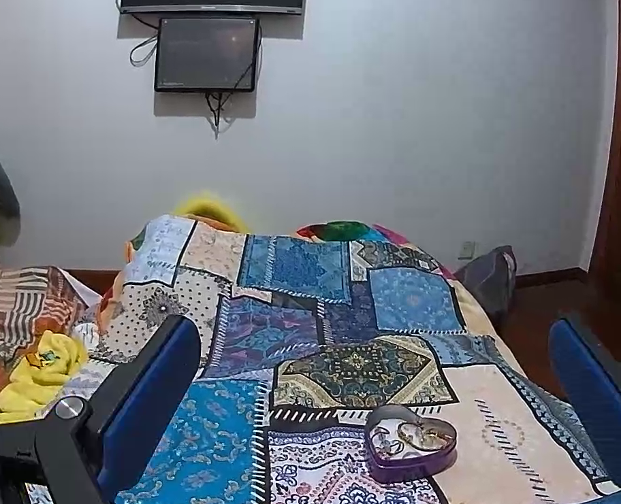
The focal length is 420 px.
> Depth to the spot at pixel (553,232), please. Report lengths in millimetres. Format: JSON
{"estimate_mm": 2051}
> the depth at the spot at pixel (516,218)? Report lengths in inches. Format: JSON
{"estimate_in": 77.6}
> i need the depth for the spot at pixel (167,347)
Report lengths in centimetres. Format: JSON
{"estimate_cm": 10.1}
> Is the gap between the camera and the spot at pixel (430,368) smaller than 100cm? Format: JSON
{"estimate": true}
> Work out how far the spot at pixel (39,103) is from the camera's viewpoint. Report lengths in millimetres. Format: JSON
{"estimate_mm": 1419}
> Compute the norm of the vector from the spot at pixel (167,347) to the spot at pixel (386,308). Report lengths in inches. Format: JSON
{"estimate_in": 33.0}
